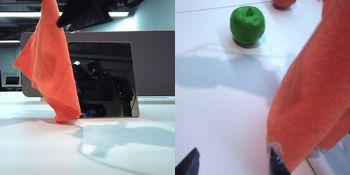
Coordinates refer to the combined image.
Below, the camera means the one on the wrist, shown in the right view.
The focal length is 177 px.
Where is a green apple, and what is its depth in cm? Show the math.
Pixel: (246, 24)
Edges: (230, 25), (264, 25)
Size in pixels = 264 - 230 = 34 px
True size: about 7.6 cm
Distance from the camera = focal length * true size / size in pixels = 177 * 7.6 / 34 = 39.6 cm
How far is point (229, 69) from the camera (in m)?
0.379
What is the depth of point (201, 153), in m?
0.281
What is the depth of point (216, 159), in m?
0.279
